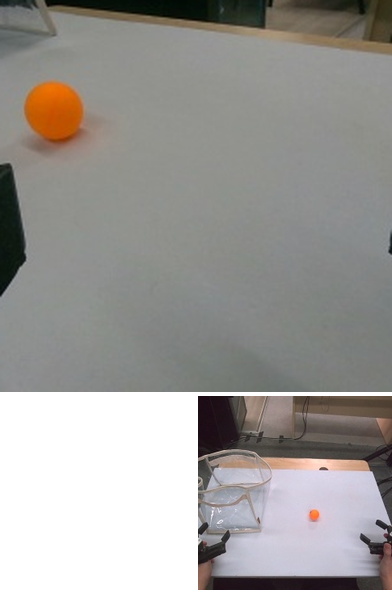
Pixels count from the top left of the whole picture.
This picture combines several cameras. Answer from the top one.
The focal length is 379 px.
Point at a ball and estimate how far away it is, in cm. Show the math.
Position in the image: (54, 108)
Edges: (54, 82), (54, 141)
Size in the image = 141 - 82 = 59 px
Real size ~ 4.0 cm
Distance = focal length * real size / size in the image = 379 * 4.0 / 59 = 25.7 cm
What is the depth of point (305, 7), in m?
2.902
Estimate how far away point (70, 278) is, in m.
0.171
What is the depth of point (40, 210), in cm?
21.2
